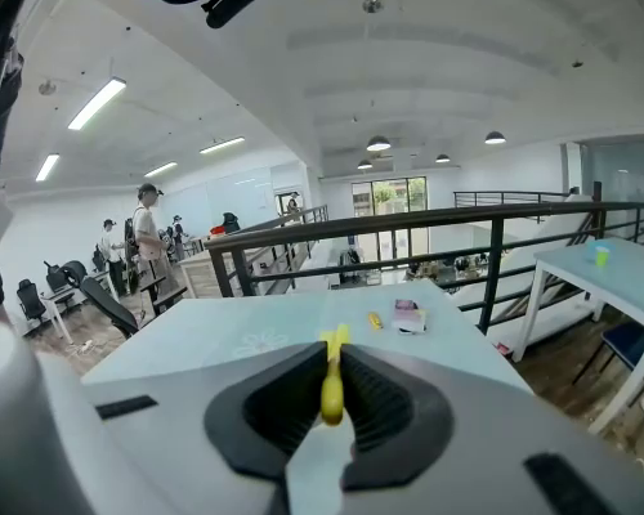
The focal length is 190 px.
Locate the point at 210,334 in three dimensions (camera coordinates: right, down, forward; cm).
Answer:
(-37.2, 25.5, 58.5)

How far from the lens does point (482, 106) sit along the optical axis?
10.439ft

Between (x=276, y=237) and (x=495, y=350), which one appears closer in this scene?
(x=495, y=350)

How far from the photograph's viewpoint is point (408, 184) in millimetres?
5810

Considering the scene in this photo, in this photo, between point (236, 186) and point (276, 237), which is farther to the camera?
point (236, 186)

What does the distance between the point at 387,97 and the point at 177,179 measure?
18.981 feet

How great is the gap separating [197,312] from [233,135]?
4.97m

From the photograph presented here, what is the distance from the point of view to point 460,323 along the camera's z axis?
438 mm

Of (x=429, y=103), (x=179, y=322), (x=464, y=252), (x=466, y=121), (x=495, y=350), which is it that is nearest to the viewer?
(x=495, y=350)

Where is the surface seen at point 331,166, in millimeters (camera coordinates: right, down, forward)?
(297, -3082, 6183)

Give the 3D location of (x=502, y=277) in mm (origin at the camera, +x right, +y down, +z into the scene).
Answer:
(1012, 123, 833)

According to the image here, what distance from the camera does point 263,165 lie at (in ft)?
14.98

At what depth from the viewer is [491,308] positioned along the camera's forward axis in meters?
0.90

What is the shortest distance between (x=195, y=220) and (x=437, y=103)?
6873 millimetres

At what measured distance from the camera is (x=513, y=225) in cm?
352.6

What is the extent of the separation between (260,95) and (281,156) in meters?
3.31

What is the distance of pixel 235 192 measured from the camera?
15.321ft

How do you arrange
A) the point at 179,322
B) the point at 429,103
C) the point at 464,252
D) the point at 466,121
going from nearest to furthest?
the point at 179,322 < the point at 464,252 < the point at 429,103 < the point at 466,121

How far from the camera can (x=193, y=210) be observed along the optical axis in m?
4.66

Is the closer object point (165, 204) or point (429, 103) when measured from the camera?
point (429, 103)

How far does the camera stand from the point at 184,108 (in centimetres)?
268.3

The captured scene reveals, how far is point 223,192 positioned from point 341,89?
3731mm

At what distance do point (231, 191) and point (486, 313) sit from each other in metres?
5.42
